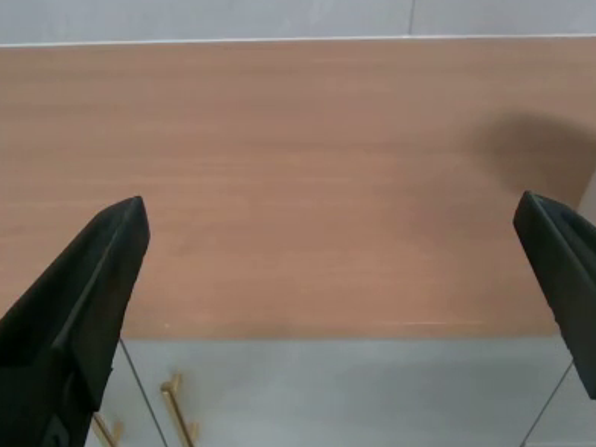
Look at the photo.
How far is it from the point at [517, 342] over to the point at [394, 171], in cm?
22.2 cm
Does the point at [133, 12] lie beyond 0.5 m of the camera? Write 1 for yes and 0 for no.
1
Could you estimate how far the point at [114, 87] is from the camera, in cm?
69.1 cm
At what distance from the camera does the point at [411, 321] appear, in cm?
38.0 cm
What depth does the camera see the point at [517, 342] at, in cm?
37.6 cm
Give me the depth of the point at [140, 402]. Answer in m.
0.442 m
